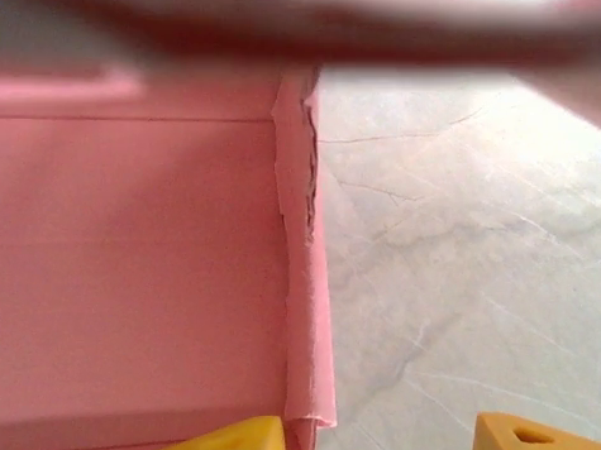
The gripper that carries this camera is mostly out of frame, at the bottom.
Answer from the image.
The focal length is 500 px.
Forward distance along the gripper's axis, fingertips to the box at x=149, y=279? 5.7 cm.
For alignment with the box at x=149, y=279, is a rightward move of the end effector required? No.
